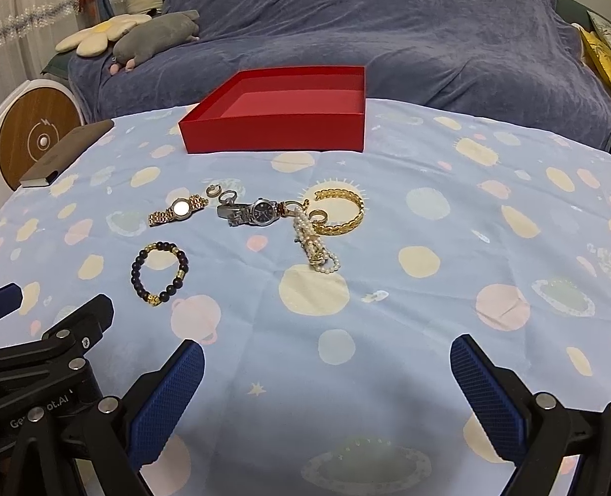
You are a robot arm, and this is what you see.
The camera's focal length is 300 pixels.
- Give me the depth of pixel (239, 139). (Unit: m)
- About 0.360 meters
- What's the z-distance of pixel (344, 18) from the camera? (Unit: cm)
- About 95.6 centimeters
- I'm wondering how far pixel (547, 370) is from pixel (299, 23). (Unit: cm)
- About 132.5 centimeters
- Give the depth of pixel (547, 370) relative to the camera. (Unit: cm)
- About 15.4 centimeters
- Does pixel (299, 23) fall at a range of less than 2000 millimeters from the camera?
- Yes
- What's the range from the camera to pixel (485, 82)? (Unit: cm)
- About 70.1 centimeters
